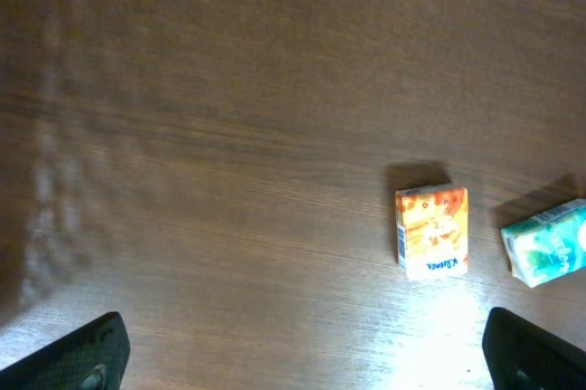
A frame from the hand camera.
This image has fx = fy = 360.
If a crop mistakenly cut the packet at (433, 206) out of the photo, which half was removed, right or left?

right

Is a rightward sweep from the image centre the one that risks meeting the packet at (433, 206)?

yes

